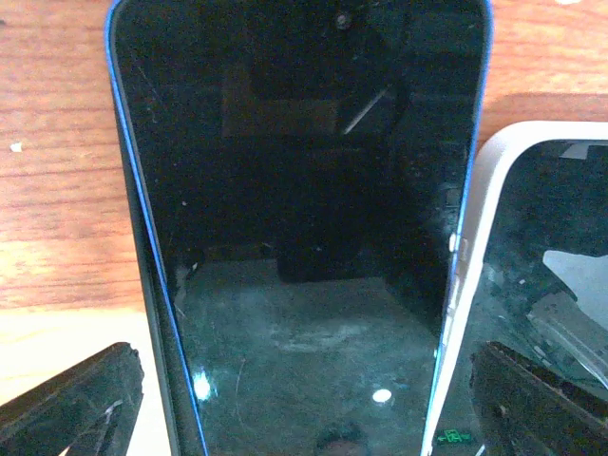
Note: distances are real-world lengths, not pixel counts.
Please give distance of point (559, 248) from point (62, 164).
13.6 cm
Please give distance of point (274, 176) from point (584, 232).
9.2 cm
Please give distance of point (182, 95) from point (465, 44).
5.4 cm
